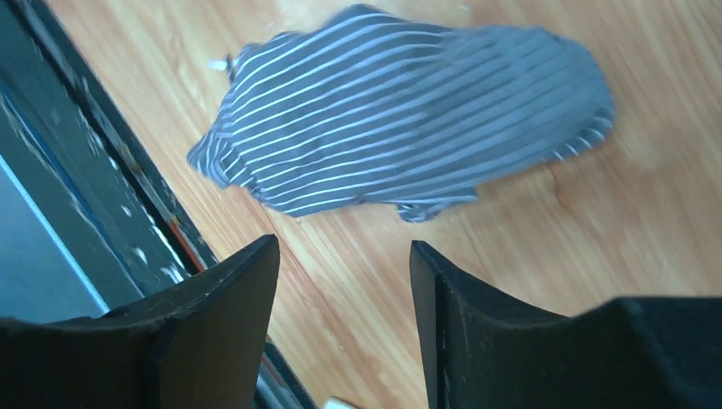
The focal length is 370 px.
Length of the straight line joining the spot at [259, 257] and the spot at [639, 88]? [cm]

roughly 20.9 cm

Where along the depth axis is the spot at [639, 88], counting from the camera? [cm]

I'd estimate 19.0 cm.

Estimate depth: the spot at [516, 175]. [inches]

Somewhere near 8.6 in.

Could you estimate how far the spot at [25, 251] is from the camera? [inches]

That's 15.2 in.

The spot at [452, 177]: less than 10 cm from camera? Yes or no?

No

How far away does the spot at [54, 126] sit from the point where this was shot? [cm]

Around 33.0 cm.

